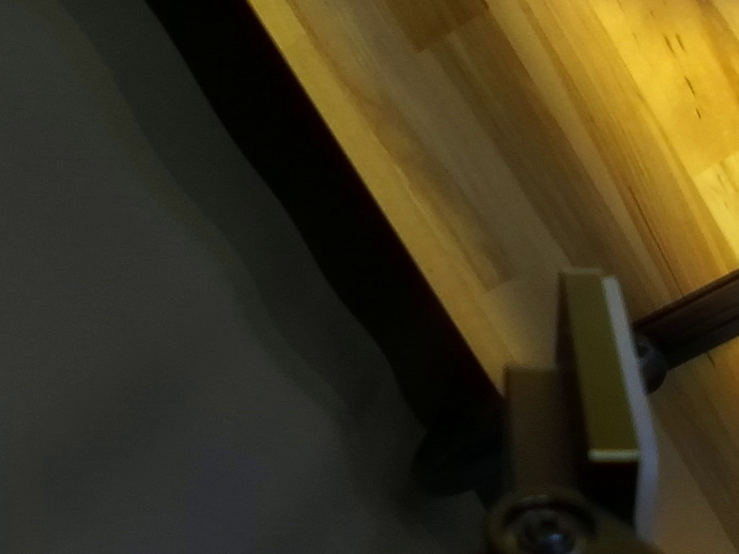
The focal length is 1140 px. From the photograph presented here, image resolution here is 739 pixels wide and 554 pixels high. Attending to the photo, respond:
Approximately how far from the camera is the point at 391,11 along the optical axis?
1.521ft

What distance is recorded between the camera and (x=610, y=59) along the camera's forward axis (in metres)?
0.448

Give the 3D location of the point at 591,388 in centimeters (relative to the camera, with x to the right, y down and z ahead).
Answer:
(2.3, 1.2, 11.5)

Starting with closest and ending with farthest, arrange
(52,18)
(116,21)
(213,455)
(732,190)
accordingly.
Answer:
(732,190) → (213,455) → (52,18) → (116,21)

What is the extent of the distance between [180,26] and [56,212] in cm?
18.0

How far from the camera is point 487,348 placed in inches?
19.55

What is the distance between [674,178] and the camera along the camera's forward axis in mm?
455

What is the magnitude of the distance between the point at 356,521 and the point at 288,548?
0.194 ft

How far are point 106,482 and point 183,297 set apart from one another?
12.4cm

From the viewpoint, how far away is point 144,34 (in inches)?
24.36

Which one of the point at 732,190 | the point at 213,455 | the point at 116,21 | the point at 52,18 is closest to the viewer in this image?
the point at 732,190

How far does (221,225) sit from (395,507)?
0.558 feet

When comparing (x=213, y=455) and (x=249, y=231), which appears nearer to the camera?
(x=213, y=455)

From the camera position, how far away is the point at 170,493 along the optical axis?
455 millimetres

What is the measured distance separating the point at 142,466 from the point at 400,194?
0.154 meters

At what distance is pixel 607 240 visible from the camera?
1.542ft

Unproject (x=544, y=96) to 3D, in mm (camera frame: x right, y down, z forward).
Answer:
(71, -73, 459)

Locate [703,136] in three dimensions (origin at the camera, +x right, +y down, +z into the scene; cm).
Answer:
(13.4, -5.6, 44.8)

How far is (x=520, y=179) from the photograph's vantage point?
1.546 ft

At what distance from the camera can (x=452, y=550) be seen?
24.06 inches

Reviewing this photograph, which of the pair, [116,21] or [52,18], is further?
[116,21]

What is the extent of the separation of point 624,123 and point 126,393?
0.227m

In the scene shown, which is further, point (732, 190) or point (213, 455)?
point (213, 455)
